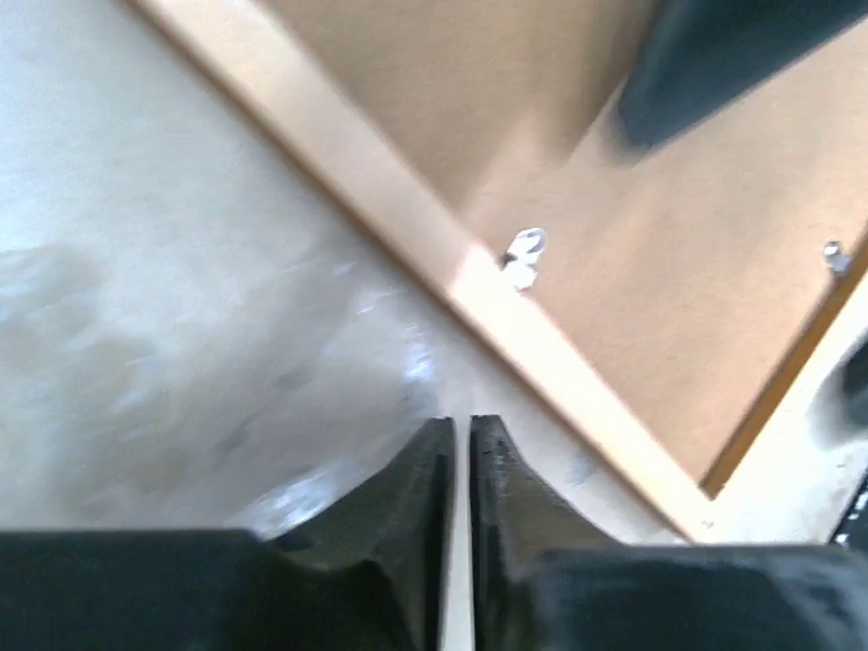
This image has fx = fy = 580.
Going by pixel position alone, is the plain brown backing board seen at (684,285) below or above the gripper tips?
In the image, the plain brown backing board seen at (684,285) is above the gripper tips.
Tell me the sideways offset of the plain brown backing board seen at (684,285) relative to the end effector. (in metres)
I need to move sideways to line up with the plain brown backing board seen at (684,285), and the move is 0.068 m right.
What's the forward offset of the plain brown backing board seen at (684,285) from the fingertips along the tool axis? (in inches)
Projected onto the approach axis, the distance from the fingertips to the plain brown backing board seen at (684,285) comes to 2.2 in.
